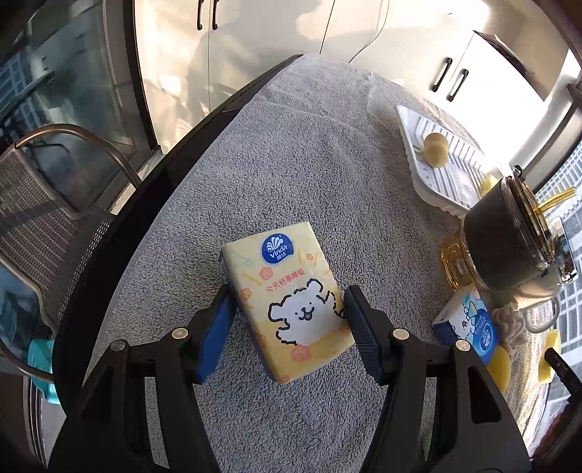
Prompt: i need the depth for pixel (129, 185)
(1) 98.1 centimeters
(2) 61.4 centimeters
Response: 1

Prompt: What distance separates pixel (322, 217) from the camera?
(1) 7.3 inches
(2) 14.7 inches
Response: 1

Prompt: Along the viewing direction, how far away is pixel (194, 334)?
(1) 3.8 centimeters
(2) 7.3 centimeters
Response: 2

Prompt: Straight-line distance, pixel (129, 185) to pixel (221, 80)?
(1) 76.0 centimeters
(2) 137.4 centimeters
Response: 1

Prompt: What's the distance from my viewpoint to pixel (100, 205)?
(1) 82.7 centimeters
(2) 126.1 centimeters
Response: 1

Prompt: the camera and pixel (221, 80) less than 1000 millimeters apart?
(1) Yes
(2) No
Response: 1

